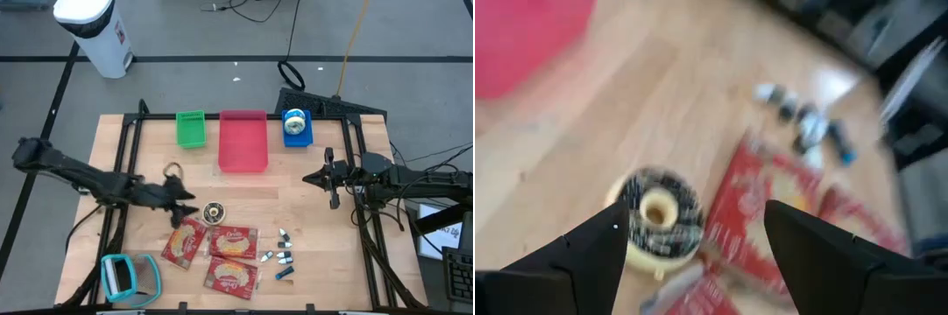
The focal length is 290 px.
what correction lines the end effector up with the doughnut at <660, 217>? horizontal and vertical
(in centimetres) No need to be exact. Left 2 centimetres, down 6 centimetres.
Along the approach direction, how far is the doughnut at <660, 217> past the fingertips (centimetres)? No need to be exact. 10 centimetres.
